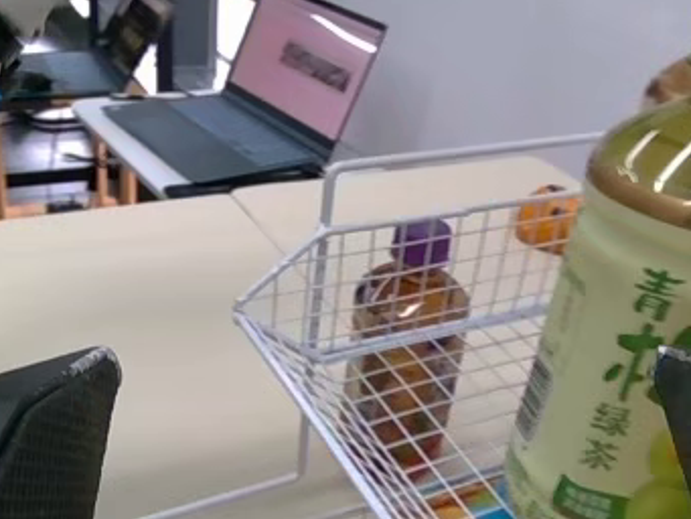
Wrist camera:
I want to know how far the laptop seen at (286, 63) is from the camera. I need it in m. ~1.253 metres
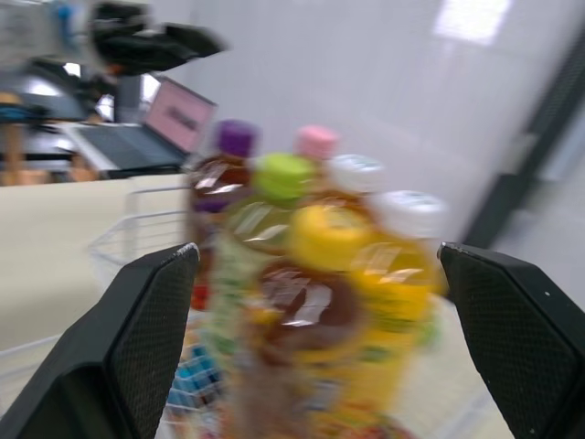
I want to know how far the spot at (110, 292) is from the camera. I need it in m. ~0.068 metres
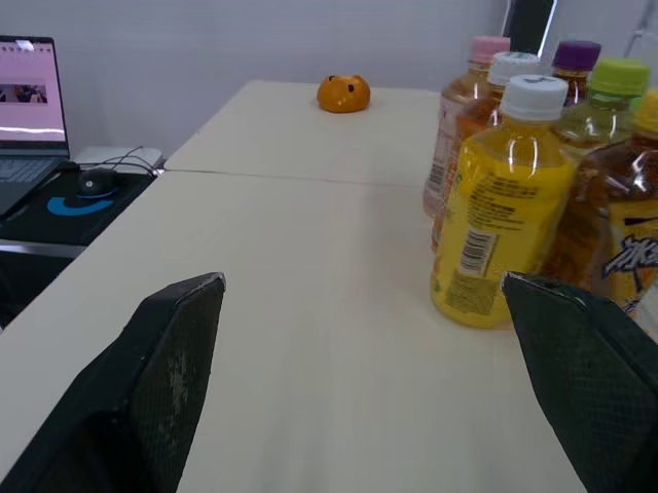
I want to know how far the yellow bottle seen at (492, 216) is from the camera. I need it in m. ~0.225 metres
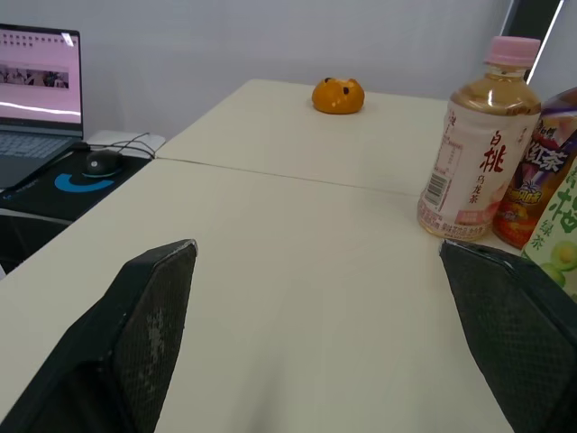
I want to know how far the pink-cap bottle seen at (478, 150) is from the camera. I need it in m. ~0.257 metres
